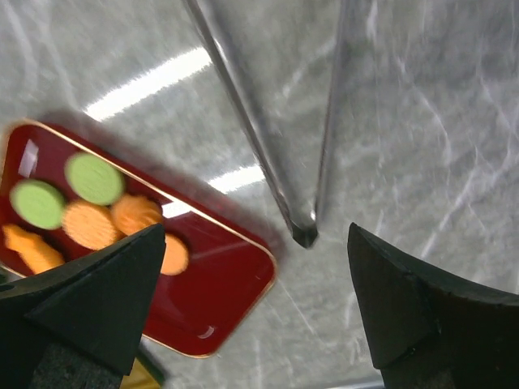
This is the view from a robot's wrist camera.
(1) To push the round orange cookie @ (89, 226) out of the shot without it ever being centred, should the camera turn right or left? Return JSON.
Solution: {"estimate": "right"}
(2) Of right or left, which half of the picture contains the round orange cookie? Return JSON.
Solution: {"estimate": "left"}
